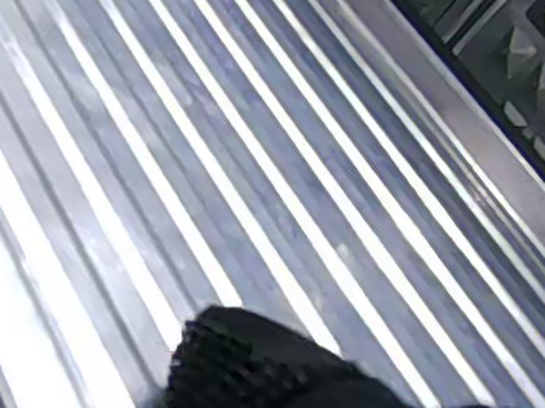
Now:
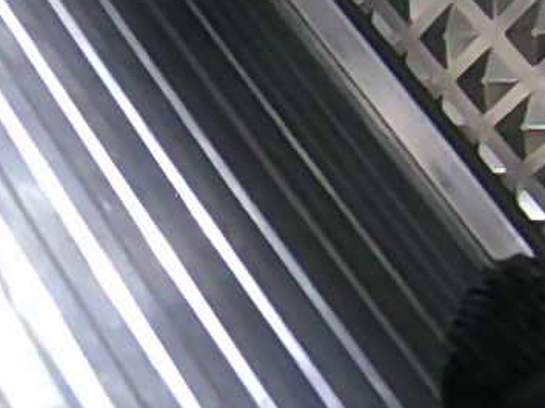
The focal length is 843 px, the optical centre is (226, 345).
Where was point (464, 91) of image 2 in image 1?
out of view
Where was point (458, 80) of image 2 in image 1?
out of view
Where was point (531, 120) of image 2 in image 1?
out of view
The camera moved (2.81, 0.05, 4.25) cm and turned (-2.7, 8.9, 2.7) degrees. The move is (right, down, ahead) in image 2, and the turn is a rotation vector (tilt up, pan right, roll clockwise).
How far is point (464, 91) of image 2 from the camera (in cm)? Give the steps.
In image 1: out of view, so can't triangulate
Estimated depth ≈ 28.1 cm
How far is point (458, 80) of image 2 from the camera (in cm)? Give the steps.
In image 1: out of view, so can't triangulate
Estimated depth ≈ 28.2 cm
